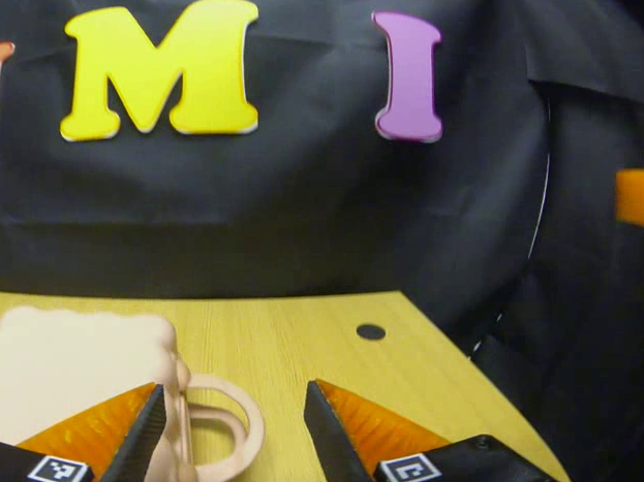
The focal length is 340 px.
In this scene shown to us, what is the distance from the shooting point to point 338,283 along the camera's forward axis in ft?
2.104

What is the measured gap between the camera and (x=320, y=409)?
11.5 centimetres

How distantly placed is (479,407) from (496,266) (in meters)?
0.471

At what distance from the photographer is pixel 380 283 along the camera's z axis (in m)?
0.672

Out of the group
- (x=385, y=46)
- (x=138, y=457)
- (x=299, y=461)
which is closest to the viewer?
(x=138, y=457)

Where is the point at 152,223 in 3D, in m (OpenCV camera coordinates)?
(-0.280, -0.035, 0.493)

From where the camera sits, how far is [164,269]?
526 mm

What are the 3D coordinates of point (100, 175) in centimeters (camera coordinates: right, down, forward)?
(-35.5, -12.7, 43.8)

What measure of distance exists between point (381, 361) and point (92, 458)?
0.453 m

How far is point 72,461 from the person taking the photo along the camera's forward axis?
0.159ft

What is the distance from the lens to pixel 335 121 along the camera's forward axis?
53.2cm

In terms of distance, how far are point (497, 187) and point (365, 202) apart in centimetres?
35.1

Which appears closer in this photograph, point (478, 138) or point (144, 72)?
point (144, 72)

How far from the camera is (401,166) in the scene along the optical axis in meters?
0.597

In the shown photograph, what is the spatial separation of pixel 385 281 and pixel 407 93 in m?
0.422

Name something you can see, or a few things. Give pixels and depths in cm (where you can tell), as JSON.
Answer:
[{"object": "wooden table", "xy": [285, 338], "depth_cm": 49.3}, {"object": "pale pink suitcase", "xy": [48, 379]}]

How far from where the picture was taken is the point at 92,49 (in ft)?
1.171

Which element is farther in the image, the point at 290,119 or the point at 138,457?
the point at 290,119
